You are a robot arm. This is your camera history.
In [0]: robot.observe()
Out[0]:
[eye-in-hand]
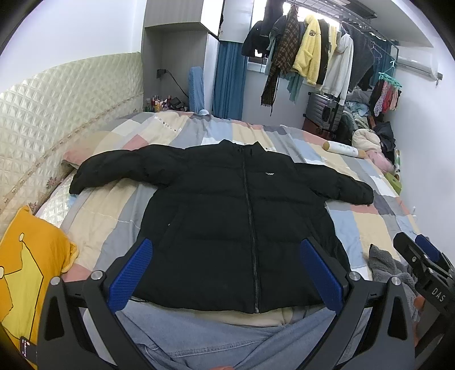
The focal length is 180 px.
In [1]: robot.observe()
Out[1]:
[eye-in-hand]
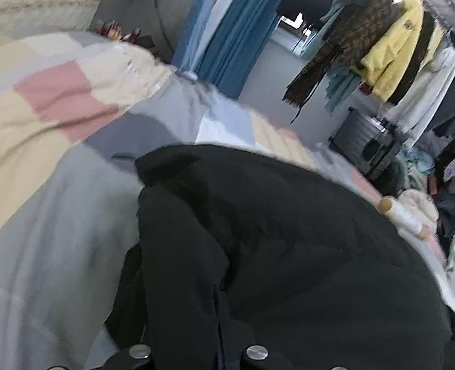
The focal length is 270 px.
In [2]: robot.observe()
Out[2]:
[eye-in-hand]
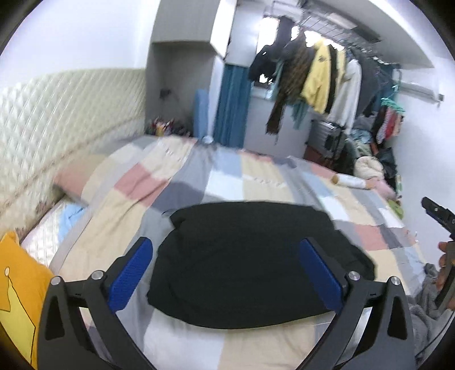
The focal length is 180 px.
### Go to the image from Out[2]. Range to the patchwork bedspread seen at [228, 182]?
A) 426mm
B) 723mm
B) 723mm

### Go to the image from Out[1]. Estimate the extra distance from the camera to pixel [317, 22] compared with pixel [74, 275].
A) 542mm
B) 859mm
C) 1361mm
C) 1361mm

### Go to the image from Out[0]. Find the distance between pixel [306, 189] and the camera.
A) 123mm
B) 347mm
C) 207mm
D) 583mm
D) 583mm

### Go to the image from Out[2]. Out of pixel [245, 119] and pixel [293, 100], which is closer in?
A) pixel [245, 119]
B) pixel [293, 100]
B) pixel [293, 100]

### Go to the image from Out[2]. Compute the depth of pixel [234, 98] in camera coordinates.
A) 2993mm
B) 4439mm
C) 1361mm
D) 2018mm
D) 2018mm

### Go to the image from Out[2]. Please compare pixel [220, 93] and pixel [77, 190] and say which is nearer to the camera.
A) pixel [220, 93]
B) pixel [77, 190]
B) pixel [77, 190]

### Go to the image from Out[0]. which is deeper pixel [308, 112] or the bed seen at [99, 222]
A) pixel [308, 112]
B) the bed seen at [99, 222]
A) pixel [308, 112]

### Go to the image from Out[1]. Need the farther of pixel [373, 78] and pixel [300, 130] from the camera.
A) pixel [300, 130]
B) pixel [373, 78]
A) pixel [300, 130]

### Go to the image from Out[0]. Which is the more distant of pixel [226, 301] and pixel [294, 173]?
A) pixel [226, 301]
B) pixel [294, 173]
B) pixel [294, 173]

